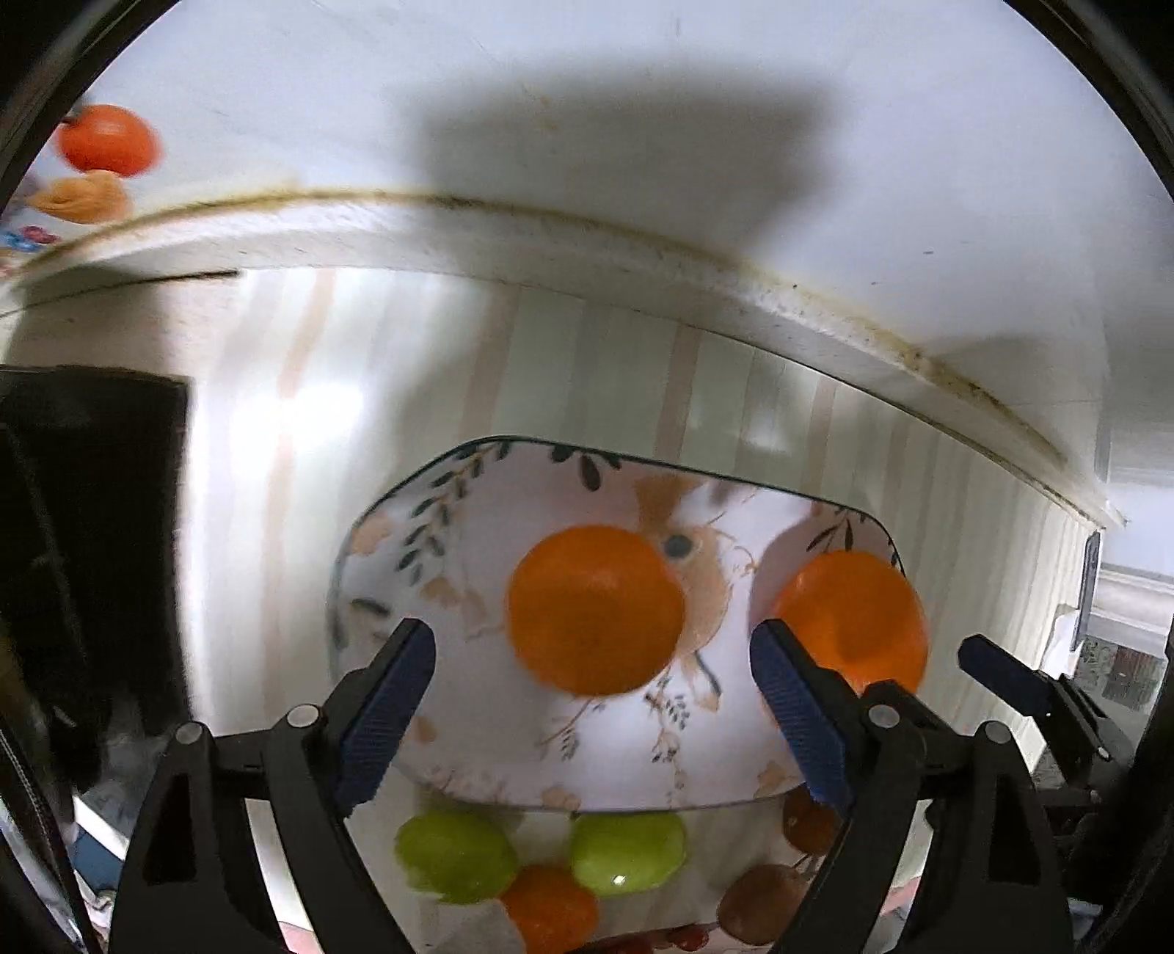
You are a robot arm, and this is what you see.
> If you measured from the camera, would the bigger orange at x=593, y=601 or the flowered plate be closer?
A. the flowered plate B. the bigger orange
B
